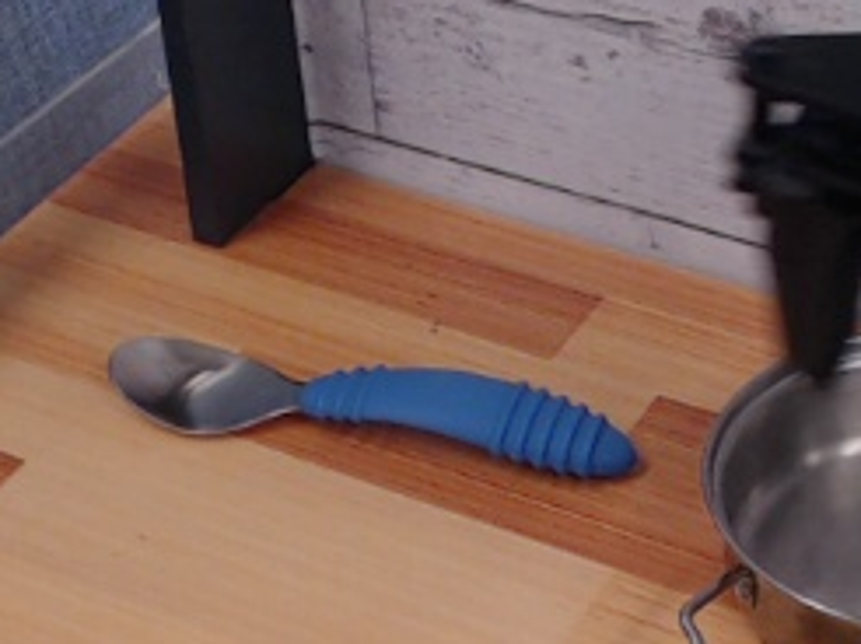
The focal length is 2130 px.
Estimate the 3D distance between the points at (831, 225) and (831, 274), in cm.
1.2
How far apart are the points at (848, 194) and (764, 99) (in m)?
0.023
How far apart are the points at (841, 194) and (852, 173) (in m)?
0.007
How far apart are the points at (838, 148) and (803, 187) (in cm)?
1.0
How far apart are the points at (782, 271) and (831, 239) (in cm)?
1.4
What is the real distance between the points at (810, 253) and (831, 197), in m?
0.013
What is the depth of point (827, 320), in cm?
40.9
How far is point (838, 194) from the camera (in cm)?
38.9
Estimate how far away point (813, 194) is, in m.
0.387
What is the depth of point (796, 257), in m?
0.399
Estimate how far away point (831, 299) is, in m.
0.404
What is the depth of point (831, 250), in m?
0.395
